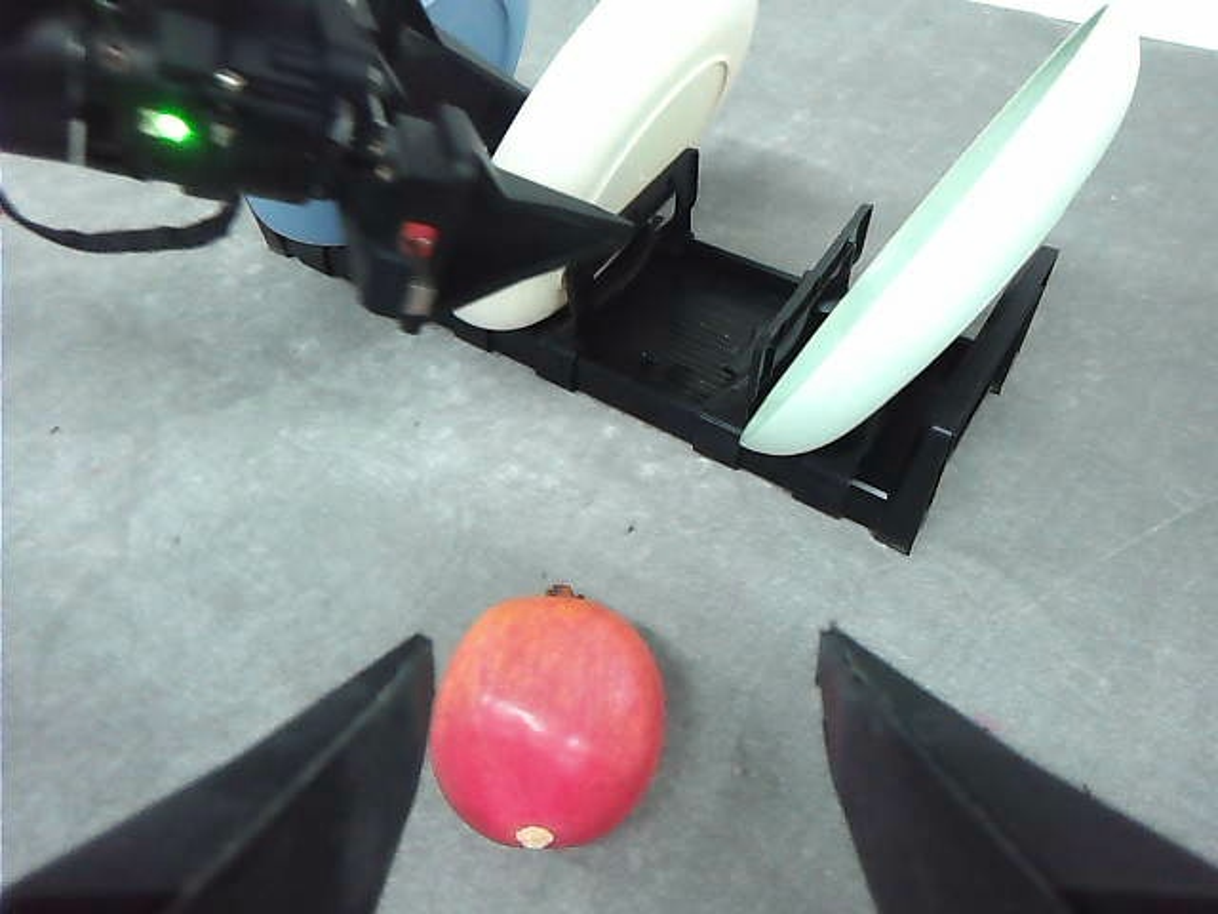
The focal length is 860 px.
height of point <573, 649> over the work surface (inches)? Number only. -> 2.7
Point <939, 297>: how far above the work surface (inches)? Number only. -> 5.8
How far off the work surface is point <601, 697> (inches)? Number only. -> 2.6
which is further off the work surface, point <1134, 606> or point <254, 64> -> point <254, 64>
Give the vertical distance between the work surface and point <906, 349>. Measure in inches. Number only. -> 5.1
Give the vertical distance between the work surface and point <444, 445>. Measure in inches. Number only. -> 0.0
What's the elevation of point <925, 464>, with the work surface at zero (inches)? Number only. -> 2.2
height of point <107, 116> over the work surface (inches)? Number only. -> 7.9
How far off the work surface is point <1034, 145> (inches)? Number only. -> 7.1
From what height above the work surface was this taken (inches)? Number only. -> 12.6
